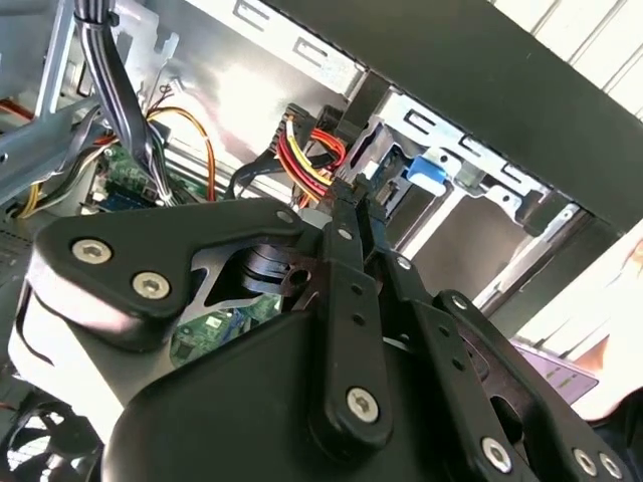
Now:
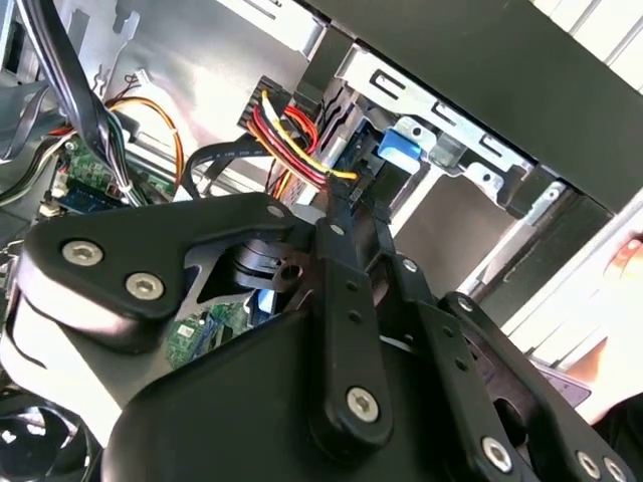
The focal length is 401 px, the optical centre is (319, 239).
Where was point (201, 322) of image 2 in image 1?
[228, 315]
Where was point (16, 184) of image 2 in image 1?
[59, 187]
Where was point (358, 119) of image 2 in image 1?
[388, 144]
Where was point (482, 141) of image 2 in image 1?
[504, 169]
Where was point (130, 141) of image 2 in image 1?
[163, 147]
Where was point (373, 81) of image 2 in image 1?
[406, 119]
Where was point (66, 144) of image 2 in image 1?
[105, 150]
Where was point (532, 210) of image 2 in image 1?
[548, 228]
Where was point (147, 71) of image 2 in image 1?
[179, 81]
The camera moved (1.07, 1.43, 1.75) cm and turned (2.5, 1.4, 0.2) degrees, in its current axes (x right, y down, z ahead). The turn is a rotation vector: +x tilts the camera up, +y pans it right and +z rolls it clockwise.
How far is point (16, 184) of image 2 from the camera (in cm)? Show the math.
In image 1: (59, 187)
Lens distortion: small
Corrected for the turn = (59, 187) rotated by (-2.5, -1.4, -0.2) degrees = (46, 205)
Parallax in x = 46 - 16 = 30 px
Pixels from centre = 46 - 319 = -273 px
Depth = (focal length * move right - pixels from centre * move ahead) / parallax = (401 * 1.07 - (-273) * 1.75) / 30 = (429.07 - (-477.75)) / 30 = 906.82 / 30 = 30.2 cm
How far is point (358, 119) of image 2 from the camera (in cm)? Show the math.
In image 1: (388, 144)
Lens distortion: small
Corrected for the turn = (388, 144) rotated by (-2.5, -1.4, -0.2) degrees = (377, 162)
Parallax in y = 162 - 119 = 43 px
Pixels from centre = 162 - 239 = -77 px
Depth = (focal length * move down - pixels from centre * move ahead) / parallax = (401 * 1.43 - (-77) * 1.75) / 43 = (573.43 - (-134.75)) / 43 = 708.18 / 43 = 16.5 cm
